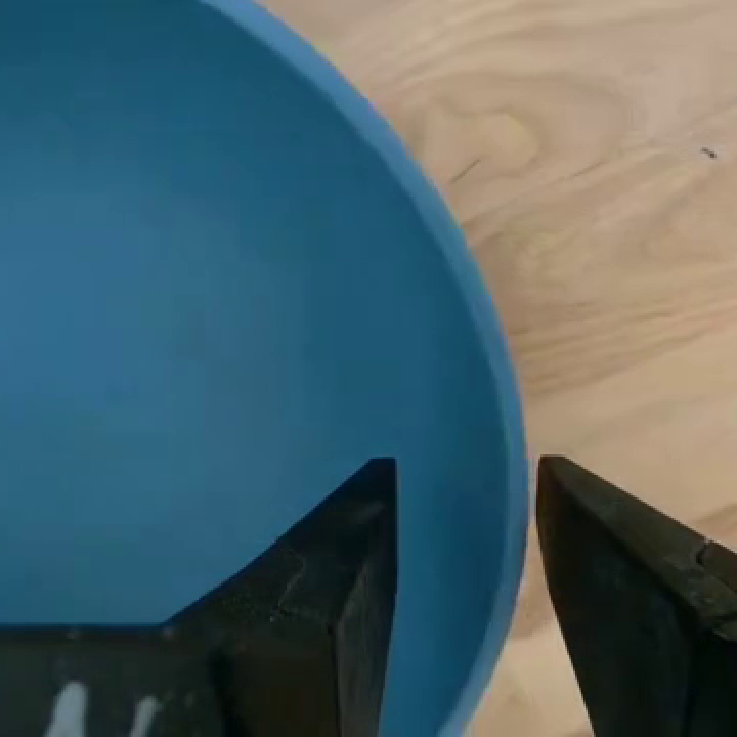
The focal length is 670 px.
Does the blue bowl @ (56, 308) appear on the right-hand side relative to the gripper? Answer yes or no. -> no
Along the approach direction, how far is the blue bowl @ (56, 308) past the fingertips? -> 0.042 m
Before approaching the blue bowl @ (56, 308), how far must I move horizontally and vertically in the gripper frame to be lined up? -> left by 0.086 m and up by 0.020 m
